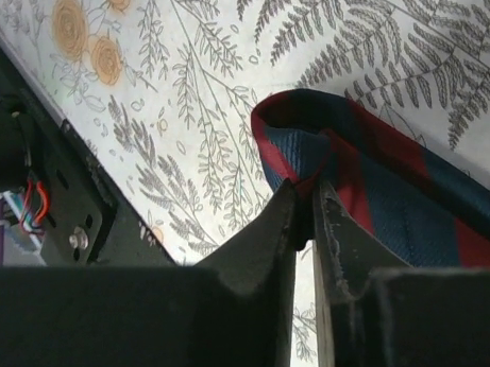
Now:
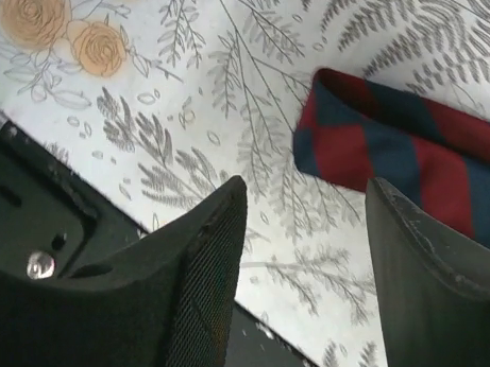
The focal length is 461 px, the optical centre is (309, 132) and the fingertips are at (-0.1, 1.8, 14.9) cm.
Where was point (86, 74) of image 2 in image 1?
[100, 82]
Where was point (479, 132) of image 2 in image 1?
[413, 162]
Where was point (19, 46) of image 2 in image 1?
[65, 57]
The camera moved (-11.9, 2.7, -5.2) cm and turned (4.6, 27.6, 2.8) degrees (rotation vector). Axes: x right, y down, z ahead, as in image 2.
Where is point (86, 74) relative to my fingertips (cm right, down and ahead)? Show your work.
In image 1: (100, 82)
Lens distortion: small
Without the rotation = (100, 82) rotated by (-4.6, -27.6, -2.8) degrees = (-281, 127)
Parallax in x = -281 - 86 = -367 px
Pixels from centre = -281 - 309 = -590 px
Depth = (focal length * move right - pixels from centre * move ahead) / parallax = (461 * (-11.9) - (-590) * (-5.2)) / (-367) = (-5485.9 - 3068) / (-367) = -8553.9 / (-367) = 23.3 cm
Right of the camera = (x - centre x) * depth / focal length = (86 - 309) * 23.3 / 461 = -11.3 cm
Down from the camera = (y - centre y) * depth / focal length = (74 - 132) * 23.3 / 461 = -2.9 cm
Offset = (right, down, depth) - fingertips = (-11.3, -2.9, 23.3) - (-0.1, 1.8, 14.9) = (-11.2, -4.7, 8.4) cm
Between the fingers? no
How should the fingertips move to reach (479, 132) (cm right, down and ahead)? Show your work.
In image 1: (413, 162)
Lens distortion: small
Without the rotation = (413, 162) rotated by (-4.6, -27.6, -2.8) degrees = (189, 201)
Parallax in x = 189 - 479 = -290 px
Pixels from centre = 189 - 309 = -120 px
Depth = (focal length * move right - pixels from centre * move ahead) / parallax = (461 * (-11.9) - (-120) * (-5.2)) / (-290) = (-5485.9 - 624) / (-290) = -6109.9 / (-290) = 21.1 cm
Right of the camera = (x - centre x) * depth / focal length = (479 - 309) * 21.1 / 461 = 7.8 cm
Down from the camera = (y - centre y) * depth / focal length = (132 - 132) * 21.1 / 461 = 0.0 cm
Offset = (right, down, depth) - fingertips = (7.8, 0.0, 21.1) - (-0.1, 1.8, 14.9) = (7.9, -1.8, 6.2) cm
Between the fingers? no
